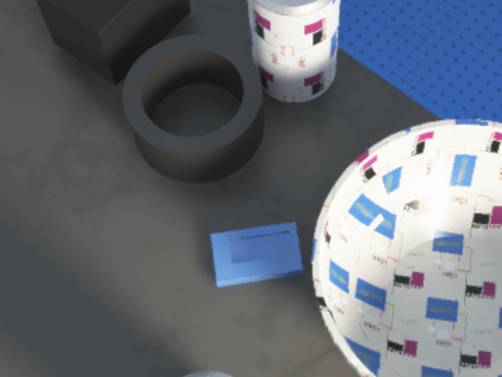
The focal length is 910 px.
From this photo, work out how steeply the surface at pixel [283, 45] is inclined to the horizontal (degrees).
90°
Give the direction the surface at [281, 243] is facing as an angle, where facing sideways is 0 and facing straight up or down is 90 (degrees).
90°
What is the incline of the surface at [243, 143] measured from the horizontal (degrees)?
90°
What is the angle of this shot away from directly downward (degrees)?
26°
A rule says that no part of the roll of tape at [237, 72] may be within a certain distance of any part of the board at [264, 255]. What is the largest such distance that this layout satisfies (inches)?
1.8 in
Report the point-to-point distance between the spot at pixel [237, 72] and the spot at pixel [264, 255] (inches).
5.5 in
